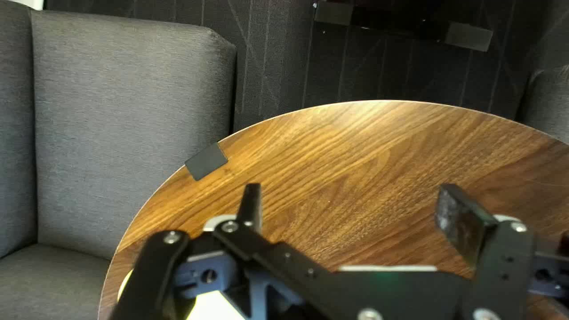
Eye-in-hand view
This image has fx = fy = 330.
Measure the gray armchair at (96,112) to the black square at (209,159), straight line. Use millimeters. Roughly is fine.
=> I get 943 millimetres.
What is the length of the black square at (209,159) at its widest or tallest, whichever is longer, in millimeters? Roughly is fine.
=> close to 49 millimetres
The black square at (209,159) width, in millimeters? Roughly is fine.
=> Somewhere near 27 millimetres.
